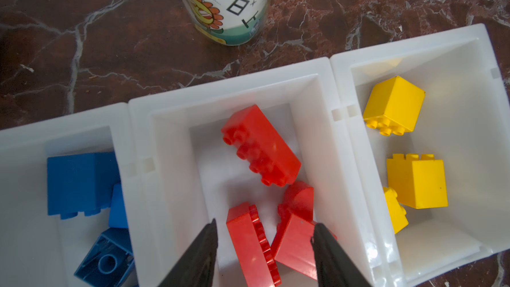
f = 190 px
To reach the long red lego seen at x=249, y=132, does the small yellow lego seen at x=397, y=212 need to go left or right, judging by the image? Left
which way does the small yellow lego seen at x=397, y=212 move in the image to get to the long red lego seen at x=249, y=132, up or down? Up
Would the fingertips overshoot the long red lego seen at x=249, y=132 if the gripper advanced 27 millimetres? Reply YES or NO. NO
